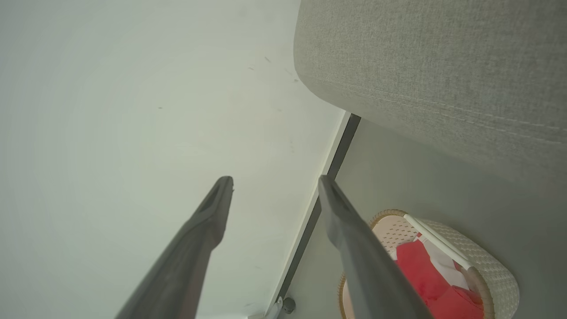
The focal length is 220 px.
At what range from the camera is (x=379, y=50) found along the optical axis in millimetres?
195

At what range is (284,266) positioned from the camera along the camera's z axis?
97.7cm

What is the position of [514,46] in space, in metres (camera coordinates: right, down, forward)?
(0.121, -0.069, 0.104)

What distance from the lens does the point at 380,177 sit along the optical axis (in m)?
0.61

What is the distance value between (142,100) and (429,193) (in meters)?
0.72

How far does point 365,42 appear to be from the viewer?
0.691ft

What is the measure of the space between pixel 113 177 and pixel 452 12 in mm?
774

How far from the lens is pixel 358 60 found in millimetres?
227

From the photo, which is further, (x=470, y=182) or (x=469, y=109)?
(x=470, y=182)

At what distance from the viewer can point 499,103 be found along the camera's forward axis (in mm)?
121

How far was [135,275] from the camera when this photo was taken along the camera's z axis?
79.9cm

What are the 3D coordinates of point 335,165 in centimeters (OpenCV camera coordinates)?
(18.4, -4.2, 76.3)

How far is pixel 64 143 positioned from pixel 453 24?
0.79 m

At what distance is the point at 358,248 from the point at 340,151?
696mm

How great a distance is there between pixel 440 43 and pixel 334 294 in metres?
0.79

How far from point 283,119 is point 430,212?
44.7 centimetres

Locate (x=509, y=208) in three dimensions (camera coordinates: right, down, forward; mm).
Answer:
(379, 52, 346)

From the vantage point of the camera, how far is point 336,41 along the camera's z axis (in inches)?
10.18

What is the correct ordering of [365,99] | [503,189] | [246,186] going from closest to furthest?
1. [365,99]
2. [503,189]
3. [246,186]

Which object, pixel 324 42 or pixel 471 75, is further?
pixel 324 42

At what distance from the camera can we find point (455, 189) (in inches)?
16.93

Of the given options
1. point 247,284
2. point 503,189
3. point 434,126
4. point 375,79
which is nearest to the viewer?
point 434,126
